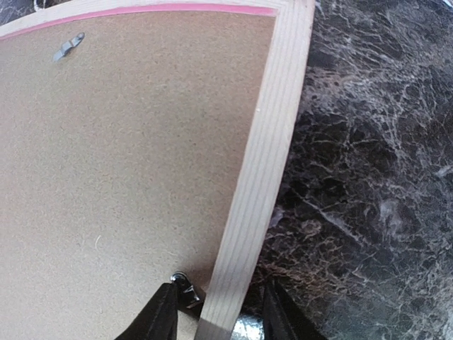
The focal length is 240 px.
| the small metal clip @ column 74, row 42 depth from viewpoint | 4.8 in |
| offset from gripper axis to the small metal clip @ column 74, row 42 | 3.7 in left; 4.3 in up |
